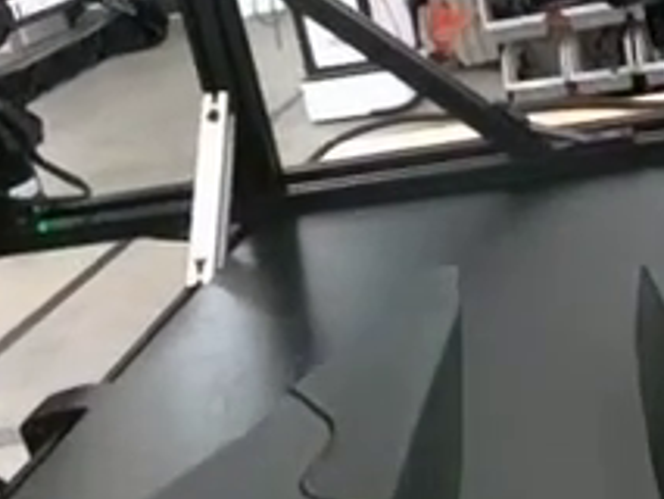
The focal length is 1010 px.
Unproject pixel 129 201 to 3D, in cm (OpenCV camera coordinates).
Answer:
(-16.6, -4.3, 87.3)

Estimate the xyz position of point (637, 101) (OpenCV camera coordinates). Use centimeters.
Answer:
(23.4, -11.3, 74.5)

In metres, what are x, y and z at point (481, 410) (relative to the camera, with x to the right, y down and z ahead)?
(0.070, 0.072, 0.469)

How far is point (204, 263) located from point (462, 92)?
0.218 metres

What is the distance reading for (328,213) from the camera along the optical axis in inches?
30.14

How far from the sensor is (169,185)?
2.851ft

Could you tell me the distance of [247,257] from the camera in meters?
0.724

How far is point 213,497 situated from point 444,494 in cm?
2.9

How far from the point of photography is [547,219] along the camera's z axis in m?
0.647

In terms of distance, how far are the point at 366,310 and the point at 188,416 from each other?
0.120m

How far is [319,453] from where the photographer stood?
6.7 centimetres

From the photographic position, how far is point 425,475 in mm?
74

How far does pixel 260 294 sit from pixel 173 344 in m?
0.066

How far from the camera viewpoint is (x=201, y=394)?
0.551 metres

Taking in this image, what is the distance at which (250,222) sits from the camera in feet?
2.563

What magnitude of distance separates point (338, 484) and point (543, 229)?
58.6 centimetres

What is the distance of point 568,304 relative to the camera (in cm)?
53.9

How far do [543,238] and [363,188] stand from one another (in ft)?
0.600
